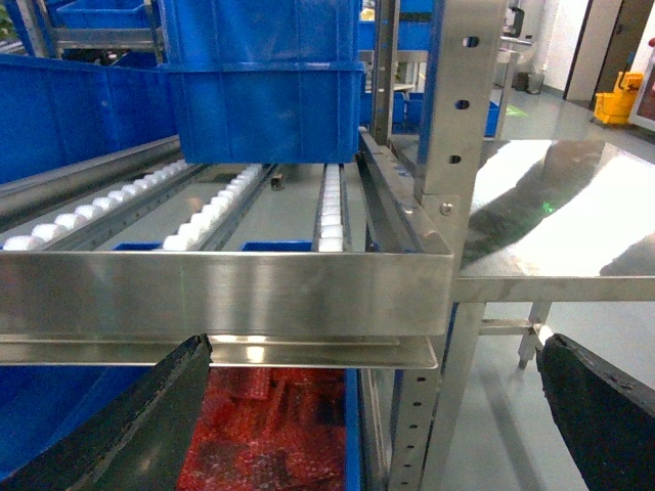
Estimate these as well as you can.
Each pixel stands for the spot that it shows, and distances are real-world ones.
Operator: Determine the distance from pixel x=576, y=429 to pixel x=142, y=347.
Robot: ~312 mm
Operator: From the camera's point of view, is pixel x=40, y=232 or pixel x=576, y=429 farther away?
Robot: pixel x=40, y=232
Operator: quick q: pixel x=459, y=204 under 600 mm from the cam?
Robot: yes
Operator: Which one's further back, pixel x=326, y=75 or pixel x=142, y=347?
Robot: pixel x=326, y=75
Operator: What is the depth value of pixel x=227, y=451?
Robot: ~682 mm
